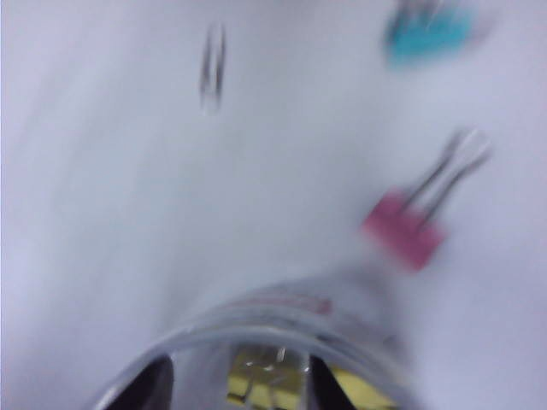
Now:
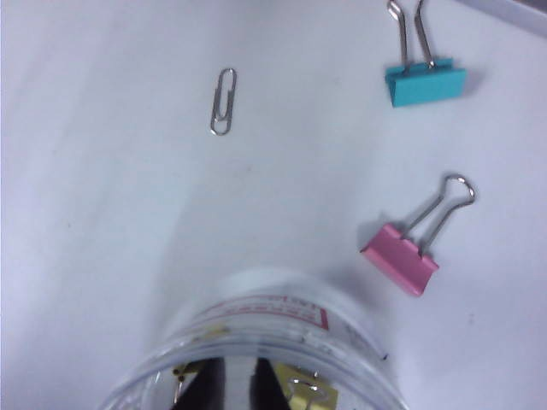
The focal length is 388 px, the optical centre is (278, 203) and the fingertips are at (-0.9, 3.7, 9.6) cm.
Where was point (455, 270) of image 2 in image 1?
[464, 239]
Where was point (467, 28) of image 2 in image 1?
out of view
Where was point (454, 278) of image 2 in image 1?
[462, 249]
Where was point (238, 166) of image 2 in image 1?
[230, 142]
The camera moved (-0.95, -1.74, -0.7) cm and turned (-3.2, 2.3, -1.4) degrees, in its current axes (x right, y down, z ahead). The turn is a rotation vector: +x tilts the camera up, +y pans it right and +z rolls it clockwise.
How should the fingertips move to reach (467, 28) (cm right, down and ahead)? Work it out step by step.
Match in image 1: out of view, so can't triangulate
Estimated depth ~ 15.5 cm
Right of the camera = (x - centre x) * depth / focal length = (467 - 278) * 15.5 / 388 = 7.6 cm
Down from the camera = (y - centre y) * depth / focal length = (28 - 203) * 15.5 / 388 = -7.0 cm
From the fingertips = (right, down, depth) - fingertips = (7.6, -7.0, 15.5) - (-0.9, 3.7, 9.6) = (8.5, -10.7, 5.9) cm
Between the fingers? no
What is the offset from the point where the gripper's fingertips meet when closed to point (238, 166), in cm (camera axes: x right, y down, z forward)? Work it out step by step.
Match in image 1: (230, 142)
Lens distortion: small
Corrected for the turn = (230, 142) rotated by (3.2, -2.3, 1.4) degrees = (215, 118)
Shift in y = 118 - 166 = -48 px
Pixels from centre = 118 - 203 = -85 px
Depth = (focal length * move down - pixels from centre * move ahead) / shift = (388 * (-1.74) - (-85) * (-0.7)) / (-48) = (-675.12 - 59.5) / (-48) = -734.62 / (-48) = 15.3 cm
Right of the camera = (x - centre x) * depth / focal length = (238 - 278) * 15.3 / 388 = -1.6 cm
Down from the camera = (y - centre y) * depth / focal length = (166 - 203) * 15.3 / 388 = -1.5 cm
From the fingertips = (right, down, depth) - fingertips = (-1.6, -1.5, 15.3) - (-0.9, 3.7, 9.6) = (-0.7, -5.2, 5.7) cm
Between the fingers? no
